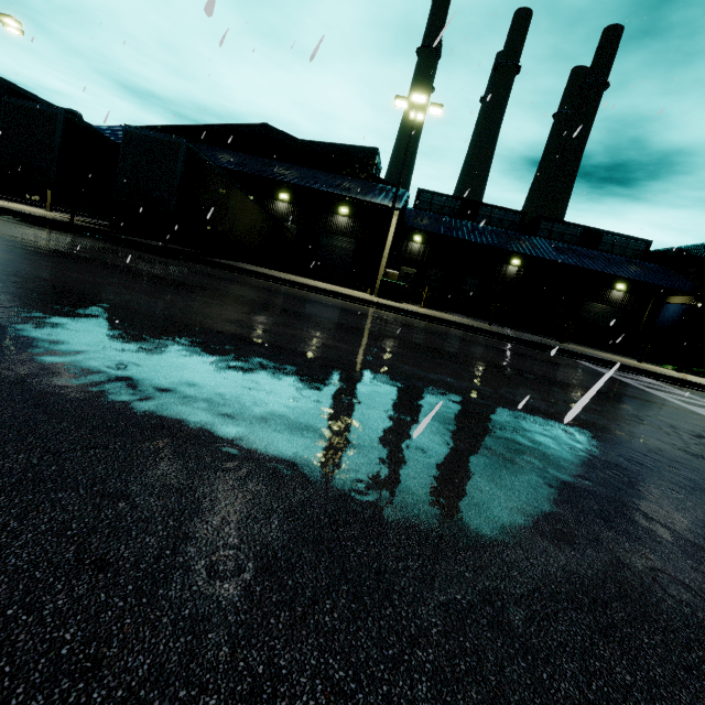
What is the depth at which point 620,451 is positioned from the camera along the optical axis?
157 inches

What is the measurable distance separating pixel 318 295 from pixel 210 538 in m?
13.4

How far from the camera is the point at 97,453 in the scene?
182 cm

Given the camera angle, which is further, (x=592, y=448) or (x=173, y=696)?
(x=592, y=448)

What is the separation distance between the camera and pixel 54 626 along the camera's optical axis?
3.41 ft

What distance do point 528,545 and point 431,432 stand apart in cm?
131

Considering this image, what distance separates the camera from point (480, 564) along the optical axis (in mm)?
1709

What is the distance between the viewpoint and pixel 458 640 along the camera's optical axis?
130cm

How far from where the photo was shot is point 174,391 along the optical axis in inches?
108

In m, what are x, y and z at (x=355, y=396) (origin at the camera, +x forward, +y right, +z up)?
(3.64, 0.03, -0.45)

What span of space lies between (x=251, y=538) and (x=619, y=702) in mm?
1455

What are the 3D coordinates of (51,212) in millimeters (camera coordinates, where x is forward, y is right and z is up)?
(24828, -21220, 9892)

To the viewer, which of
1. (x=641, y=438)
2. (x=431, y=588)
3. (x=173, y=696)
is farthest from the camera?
(x=641, y=438)

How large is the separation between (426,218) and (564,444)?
3000 cm

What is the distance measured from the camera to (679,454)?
4438mm

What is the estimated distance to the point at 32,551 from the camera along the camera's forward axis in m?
1.24

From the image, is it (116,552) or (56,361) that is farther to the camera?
(56,361)

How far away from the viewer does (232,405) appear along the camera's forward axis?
273 centimetres

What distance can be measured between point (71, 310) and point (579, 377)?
35.4 feet

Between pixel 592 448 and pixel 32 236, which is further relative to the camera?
pixel 32 236

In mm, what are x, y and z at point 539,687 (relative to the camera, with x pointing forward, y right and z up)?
(1203, 637, -1145)

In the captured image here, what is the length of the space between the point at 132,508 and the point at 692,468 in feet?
17.8

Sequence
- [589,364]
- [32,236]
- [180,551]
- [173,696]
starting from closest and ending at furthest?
[173,696] < [180,551] < [32,236] < [589,364]
